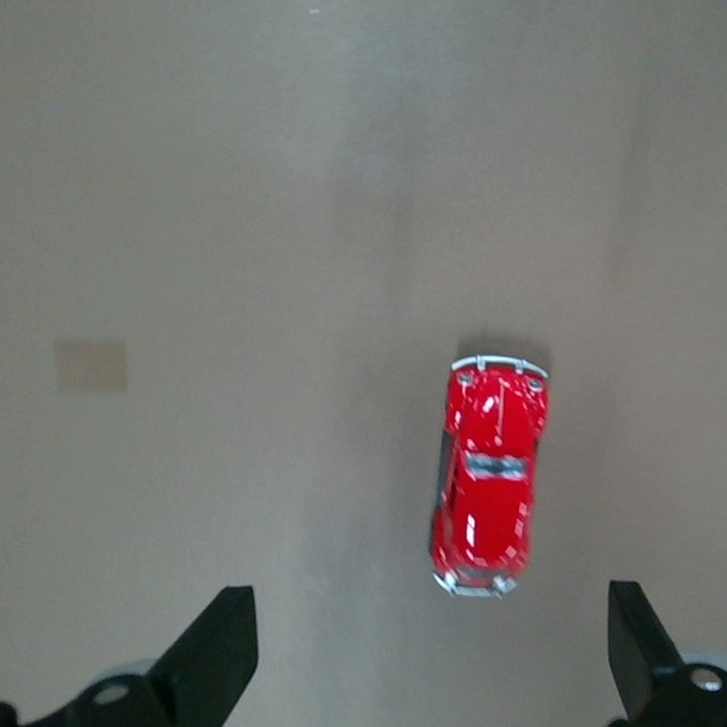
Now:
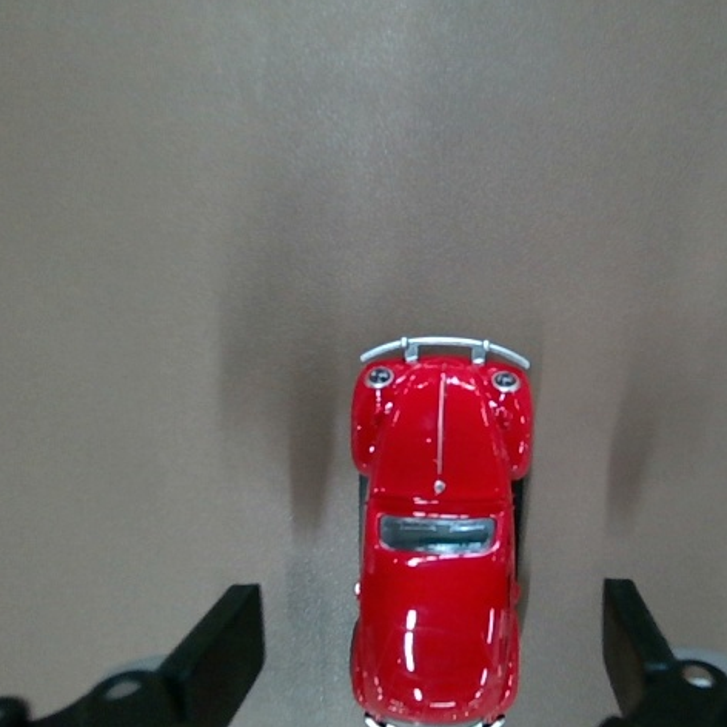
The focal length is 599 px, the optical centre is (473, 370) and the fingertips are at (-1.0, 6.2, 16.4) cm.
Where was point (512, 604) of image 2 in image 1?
[529, 510]
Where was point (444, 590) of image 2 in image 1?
[497, 496]
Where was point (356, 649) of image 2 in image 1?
[438, 531]
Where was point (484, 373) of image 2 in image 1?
[522, 379]
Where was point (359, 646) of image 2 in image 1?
[442, 529]
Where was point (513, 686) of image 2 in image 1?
[525, 560]
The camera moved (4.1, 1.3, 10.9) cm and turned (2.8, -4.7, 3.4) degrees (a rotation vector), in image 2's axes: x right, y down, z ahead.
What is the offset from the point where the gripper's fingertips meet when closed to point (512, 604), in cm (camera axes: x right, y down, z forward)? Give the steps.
In image 1: (529, 510)
Lens distortion: small
Corrected for the turn = (529, 510) rotated by (-2.8, 4.7, -3.4) degrees = (589, 538)
Disparity in x = 589 − 512 = 77 px
Pixels from centre = 589 − 473 = 116 px
Depth = (focal length × move right − pixels from centre × move ahead) ÷ disparity = (599 × 4.1 − 116 × 10.9) ÷ 77 = (2455.9 − 1264.4) ÷ 77 = 1191.5 ÷ 77 = 15.5 cm
Right of the camera = (x − centre x) × depth ÷ focal length = (512 − 473) × 15.5 ÷ 599 = 1.0 cm
Down from the camera = (y − centre y) × depth ÷ focal length = (604 − 370) × 15.5 ÷ 599 = 6.1 cm
From the fingertips = (right, down, depth) − fingertips = (1.0, 6.1, 15.5) − (-1.0, 6.2, 16.4) = (2.0, -0.1, -0.9) cm
Between the fingers? maybe
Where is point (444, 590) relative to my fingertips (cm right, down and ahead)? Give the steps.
In image 1: (497, 496)
Lens distortion: small
Corrected for the turn = (497, 496) rotated by (-2.8, 4.7, -3.4) degrees = (556, 525)
Disparity in x = 556 − 444 = 112 px
Pixels from centre = 556 − 473 = 83 px
Depth = (focal length × move right − pixels from centre × move ahead) ÷ disparity = (599 × 4.1 − 83 × 10.9) ÷ 112 = (2455.9 − 904.7) ÷ 112 = 1551.2 ÷ 112 = 13.8 cm
Right of the camera = (x − centre x) × depth ÷ focal length = (444 − 473) × 13.8 ÷ 599 = -0.7 cm
Down from the camera = (y − centre y) × depth ÷ focal length = (590 − 370) × 13.8 ÷ 599 = 5.1 cm
From the fingertips = (right, down, depth) − fingertips = (-0.7, 5.1, 13.8) − (-1.0, 6.2, 16.4) = (0.3, -1.1, -2.6) cm
Between the fingers? maybe
